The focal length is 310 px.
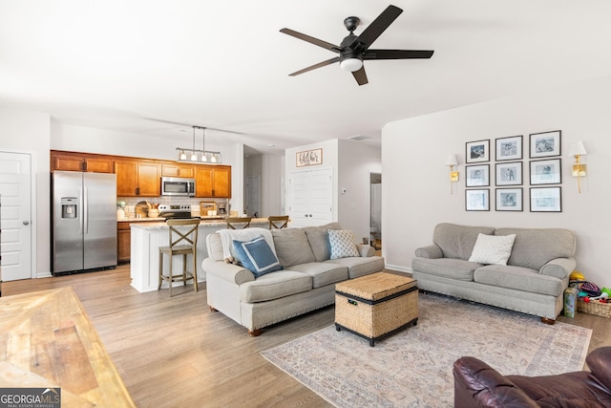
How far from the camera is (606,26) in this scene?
254cm

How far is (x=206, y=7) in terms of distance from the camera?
231 centimetres

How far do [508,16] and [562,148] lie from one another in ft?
7.66

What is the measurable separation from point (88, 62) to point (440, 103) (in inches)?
176

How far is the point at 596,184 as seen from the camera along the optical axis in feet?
12.0

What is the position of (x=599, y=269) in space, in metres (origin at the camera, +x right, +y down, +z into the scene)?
(3.49, 0.78, 3.64)

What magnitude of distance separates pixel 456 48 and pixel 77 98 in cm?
487

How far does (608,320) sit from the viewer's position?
10.7 ft

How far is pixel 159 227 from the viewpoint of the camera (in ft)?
14.2

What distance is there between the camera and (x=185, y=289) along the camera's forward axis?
4.39m

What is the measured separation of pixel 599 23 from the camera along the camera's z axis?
2502 mm

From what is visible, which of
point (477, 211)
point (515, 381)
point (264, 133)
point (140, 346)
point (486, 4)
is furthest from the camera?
point (264, 133)

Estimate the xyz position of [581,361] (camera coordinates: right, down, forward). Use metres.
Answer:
(2.18, 1.24, 2.41)

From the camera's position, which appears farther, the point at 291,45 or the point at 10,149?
the point at 10,149

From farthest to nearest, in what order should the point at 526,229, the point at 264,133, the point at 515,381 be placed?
the point at 264,133, the point at 526,229, the point at 515,381

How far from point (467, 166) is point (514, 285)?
2.00 metres

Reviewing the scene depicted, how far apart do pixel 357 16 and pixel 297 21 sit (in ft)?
1.58

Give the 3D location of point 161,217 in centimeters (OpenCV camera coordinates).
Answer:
(-316, 29, 673)

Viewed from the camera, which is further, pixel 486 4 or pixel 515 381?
pixel 486 4

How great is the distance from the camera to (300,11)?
2.35 metres

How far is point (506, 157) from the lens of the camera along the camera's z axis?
4.30m

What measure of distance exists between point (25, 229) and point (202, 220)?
118 inches

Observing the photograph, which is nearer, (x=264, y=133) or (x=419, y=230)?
(x=419, y=230)
